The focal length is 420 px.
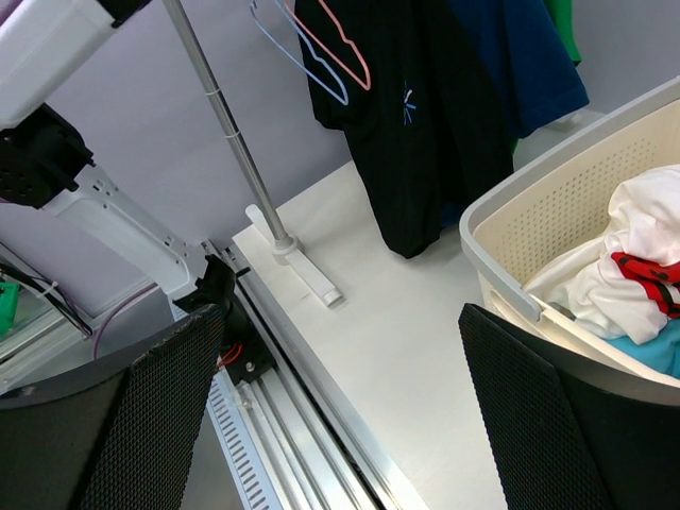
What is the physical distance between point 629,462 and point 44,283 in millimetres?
927

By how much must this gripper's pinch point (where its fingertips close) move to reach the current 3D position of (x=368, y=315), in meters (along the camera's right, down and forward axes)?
(0.038, 0.064, 0.479)

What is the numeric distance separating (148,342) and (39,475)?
4.7 centimetres

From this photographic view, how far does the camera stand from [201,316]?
131 mm

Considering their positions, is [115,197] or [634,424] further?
[115,197]

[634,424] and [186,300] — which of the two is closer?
[634,424]

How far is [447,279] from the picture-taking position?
62.5 centimetres

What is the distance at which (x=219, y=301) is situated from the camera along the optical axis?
1.911 ft

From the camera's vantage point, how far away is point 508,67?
0.521 meters

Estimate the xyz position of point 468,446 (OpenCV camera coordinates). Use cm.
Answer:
(13.7, 20.7, 45.8)

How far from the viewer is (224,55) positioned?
757mm

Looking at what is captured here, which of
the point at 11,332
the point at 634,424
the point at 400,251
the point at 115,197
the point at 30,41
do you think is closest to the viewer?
the point at 634,424

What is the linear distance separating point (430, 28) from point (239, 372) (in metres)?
0.518

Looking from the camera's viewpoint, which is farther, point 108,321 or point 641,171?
point 108,321

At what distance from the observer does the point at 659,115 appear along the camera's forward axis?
0.484 m

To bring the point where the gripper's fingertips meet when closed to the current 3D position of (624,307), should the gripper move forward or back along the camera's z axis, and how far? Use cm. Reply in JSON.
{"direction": "forward", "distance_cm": 25.3}

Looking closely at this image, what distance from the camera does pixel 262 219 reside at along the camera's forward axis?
0.875 metres

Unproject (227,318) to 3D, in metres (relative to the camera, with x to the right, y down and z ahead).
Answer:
(-0.174, 0.087, 0.620)

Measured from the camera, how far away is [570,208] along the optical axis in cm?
51.4

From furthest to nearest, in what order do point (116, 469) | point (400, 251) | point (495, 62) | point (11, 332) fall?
point (11, 332), point (400, 251), point (495, 62), point (116, 469)

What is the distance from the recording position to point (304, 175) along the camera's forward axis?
0.959m

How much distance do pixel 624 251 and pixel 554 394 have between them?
41.0 cm

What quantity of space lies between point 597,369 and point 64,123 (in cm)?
52.8

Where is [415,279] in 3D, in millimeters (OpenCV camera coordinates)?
(111, 31, 645)

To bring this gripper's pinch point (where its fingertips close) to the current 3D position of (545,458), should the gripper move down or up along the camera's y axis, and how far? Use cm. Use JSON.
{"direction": "down", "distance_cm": 2.3}

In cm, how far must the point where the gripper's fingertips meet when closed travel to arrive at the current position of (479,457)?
38.5

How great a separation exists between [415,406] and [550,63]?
1.456 feet
